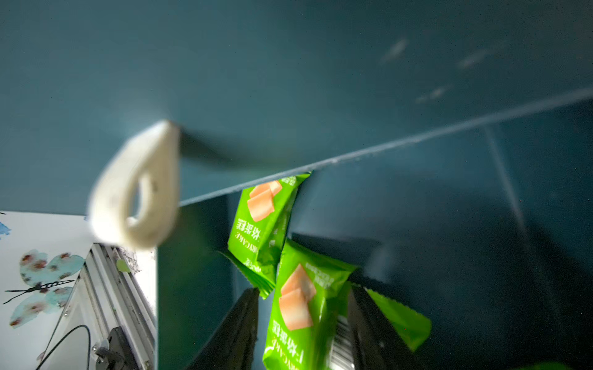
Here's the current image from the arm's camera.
> Tell me whether the green cookie packet is above or below the gripper axis in the wrist view, and how far.
Down: 0.5 centimetres.
> What's the horizontal offset of the green cookie packet from the tool tip in this view?
Left: 0.1 centimetres.
